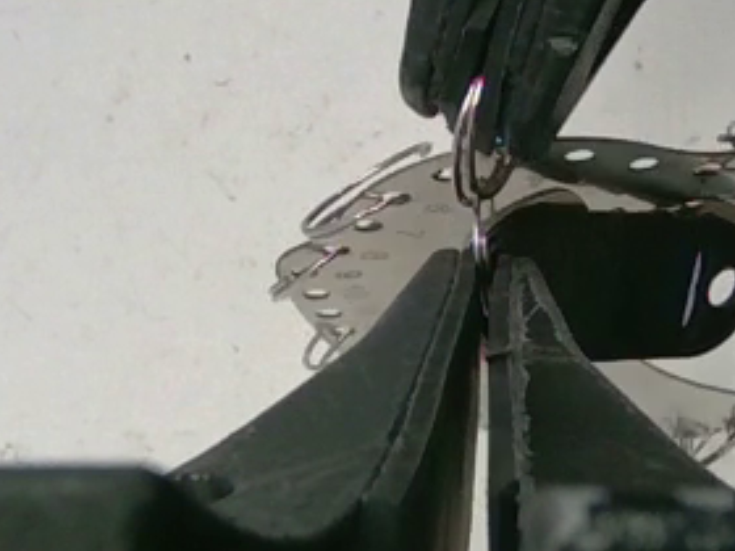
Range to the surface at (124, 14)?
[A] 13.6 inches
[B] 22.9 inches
B
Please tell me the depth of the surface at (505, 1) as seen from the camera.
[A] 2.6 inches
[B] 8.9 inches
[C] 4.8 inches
C
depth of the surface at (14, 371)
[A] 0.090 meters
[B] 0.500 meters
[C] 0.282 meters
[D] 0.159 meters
B
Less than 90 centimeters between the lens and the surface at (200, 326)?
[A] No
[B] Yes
B
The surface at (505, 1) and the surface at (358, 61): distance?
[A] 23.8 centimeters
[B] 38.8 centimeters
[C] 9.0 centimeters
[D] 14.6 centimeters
B
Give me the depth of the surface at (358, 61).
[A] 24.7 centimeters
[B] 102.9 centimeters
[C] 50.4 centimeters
C
